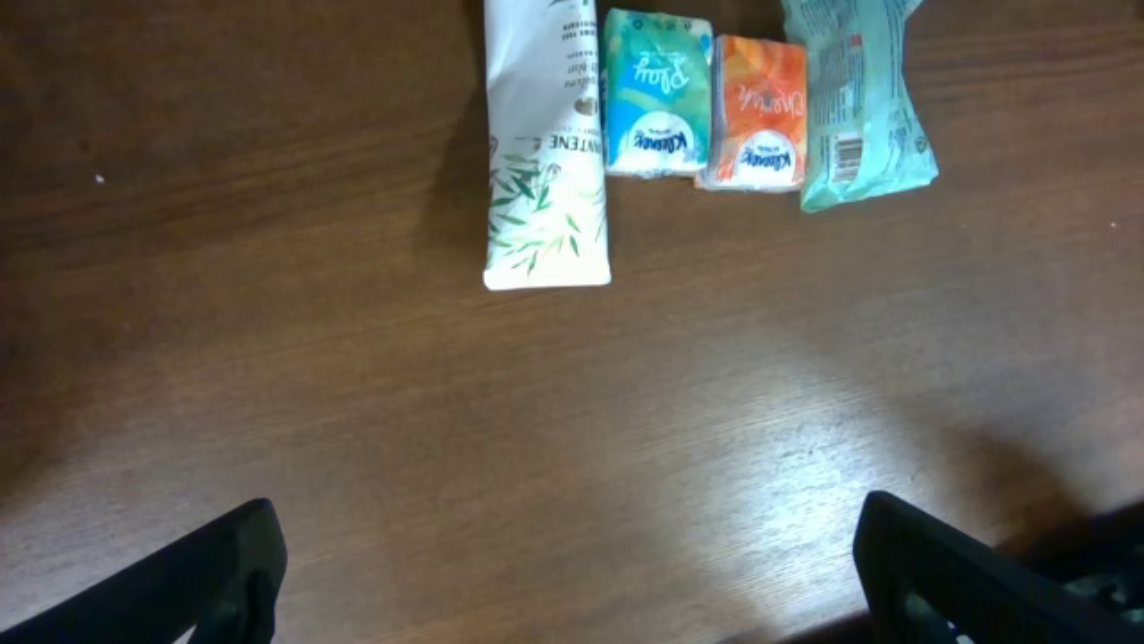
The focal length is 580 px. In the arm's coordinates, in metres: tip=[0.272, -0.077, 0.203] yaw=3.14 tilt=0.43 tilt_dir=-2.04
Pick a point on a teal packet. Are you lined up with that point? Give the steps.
Teal packet: pixel (871, 160)
Going straight down, the gripper lands at: (489, 356)
Error right in the image ≈ 0.200 m
Error up in the image ≈ 0.106 m
Image right, in the arm's axes = (cos(yaw), sin(yaw)) = (cos(3.14), sin(3.14)) = (-1.000, 0.002)
Image up, in the arm's axes = (-sin(yaw), cos(yaw)) = (-0.002, -1.000)
Move = error right × image right + error up × image up = 0.200 × (-1.000, 0.002) + 0.106 × (-0.002, -1.000) = (-0.200, -0.106) m
Target = tip + move = (0.272, -0.077) + (-0.200, -0.106) = (0.072, -0.183) m
Distance to move = √((-0.200)² + (-0.106)²) = 0.226 m
Lined up (within 0.02 m)? 0.226 ≥ 0.02, so no
